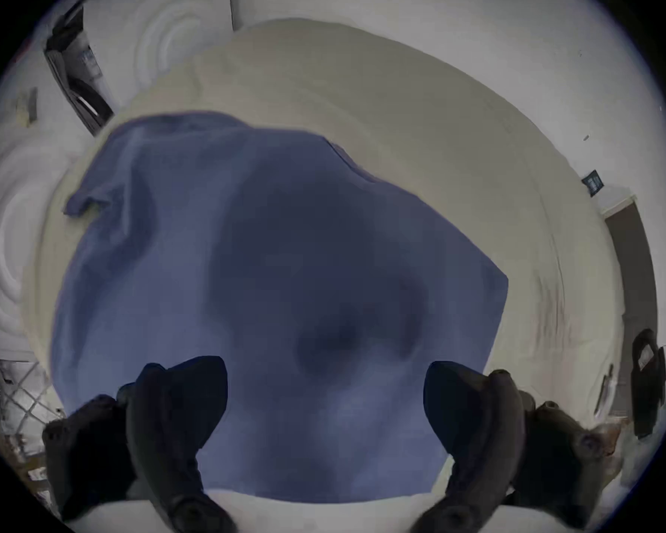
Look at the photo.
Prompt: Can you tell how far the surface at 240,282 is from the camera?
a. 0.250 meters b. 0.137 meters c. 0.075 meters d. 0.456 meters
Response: b.

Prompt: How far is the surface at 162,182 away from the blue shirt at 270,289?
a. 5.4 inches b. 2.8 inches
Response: a.

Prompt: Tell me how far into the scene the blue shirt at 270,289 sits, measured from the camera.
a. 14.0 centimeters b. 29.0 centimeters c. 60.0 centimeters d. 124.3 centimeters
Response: a.

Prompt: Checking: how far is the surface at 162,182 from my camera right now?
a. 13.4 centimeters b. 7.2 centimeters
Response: a.

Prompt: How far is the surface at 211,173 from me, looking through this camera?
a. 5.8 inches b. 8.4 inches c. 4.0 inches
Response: a.

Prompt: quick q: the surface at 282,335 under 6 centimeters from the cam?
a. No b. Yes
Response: a.

